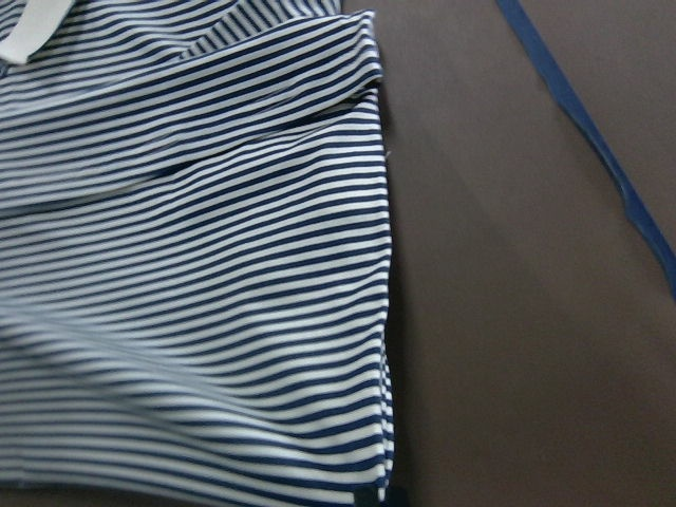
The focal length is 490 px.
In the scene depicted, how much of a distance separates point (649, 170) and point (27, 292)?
334mm

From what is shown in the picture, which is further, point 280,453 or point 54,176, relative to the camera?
point 54,176

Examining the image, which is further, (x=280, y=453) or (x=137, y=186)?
(x=137, y=186)

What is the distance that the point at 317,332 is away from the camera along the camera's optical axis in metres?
0.242

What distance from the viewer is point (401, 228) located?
0.246 metres

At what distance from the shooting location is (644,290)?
218 millimetres

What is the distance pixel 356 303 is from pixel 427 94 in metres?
0.113

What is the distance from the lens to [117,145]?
11.26 inches

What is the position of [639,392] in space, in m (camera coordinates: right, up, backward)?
(0.132, -0.062, -0.214)

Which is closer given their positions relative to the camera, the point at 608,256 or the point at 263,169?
the point at 608,256

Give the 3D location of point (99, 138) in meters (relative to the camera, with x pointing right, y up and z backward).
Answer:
(-0.142, 0.067, -0.289)

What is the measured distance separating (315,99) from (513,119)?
0.337ft

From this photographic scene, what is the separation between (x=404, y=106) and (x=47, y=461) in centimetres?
26.2

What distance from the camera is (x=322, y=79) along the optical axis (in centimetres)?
26.4

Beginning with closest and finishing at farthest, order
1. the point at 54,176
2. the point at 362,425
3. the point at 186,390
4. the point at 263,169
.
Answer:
the point at 362,425
the point at 186,390
the point at 263,169
the point at 54,176

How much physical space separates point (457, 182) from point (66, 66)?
252mm

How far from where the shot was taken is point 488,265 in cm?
23.5

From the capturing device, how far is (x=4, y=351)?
270 millimetres

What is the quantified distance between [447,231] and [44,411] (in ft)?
0.762

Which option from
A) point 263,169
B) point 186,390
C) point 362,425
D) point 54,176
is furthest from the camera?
point 54,176

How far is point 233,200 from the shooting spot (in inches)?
10.51

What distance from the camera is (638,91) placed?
0.229 m

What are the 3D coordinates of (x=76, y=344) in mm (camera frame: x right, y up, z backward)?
(-140, -50, -261)
